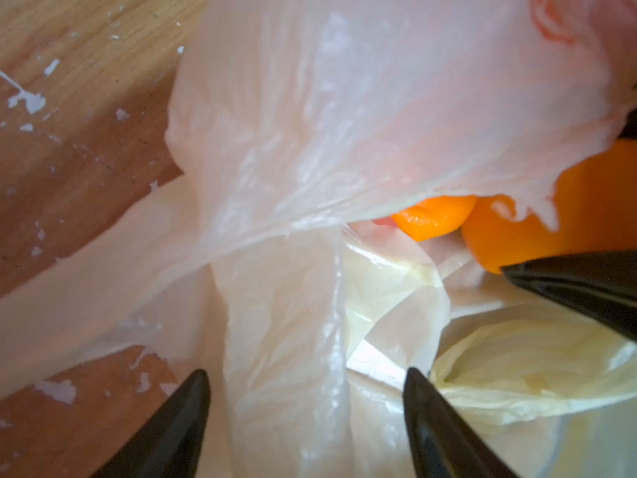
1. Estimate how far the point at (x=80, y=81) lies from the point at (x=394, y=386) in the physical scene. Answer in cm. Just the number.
23.6
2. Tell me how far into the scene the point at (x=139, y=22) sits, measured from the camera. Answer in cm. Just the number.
15.0
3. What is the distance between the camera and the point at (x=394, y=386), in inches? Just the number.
6.0
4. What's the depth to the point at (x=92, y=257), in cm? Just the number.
13.5
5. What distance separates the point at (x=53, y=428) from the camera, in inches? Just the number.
5.0
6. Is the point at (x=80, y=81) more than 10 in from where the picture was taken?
no
